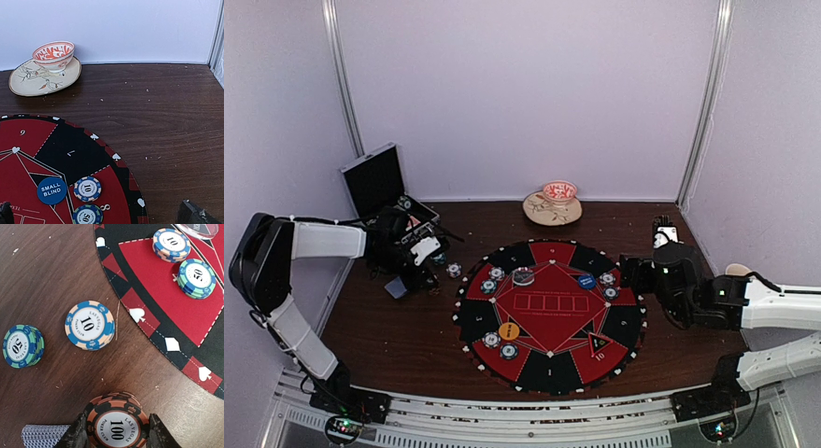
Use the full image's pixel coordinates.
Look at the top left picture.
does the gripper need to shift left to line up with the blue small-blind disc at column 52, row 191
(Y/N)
Y
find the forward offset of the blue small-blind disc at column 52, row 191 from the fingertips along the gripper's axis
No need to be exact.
Something like 6 inches.
